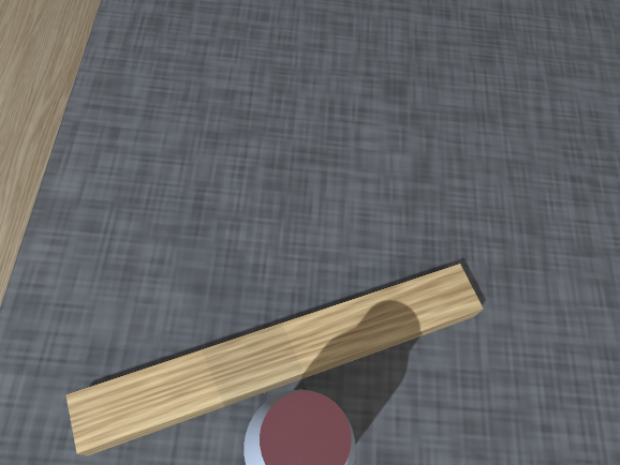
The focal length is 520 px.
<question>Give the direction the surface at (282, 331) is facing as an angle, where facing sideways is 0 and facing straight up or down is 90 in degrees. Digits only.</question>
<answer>90</answer>
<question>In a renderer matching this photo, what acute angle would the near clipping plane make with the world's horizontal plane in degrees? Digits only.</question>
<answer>27</answer>
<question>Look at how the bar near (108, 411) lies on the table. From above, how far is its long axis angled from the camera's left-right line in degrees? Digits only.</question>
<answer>20</answer>
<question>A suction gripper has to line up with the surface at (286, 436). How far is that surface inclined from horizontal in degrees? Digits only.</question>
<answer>0</answer>
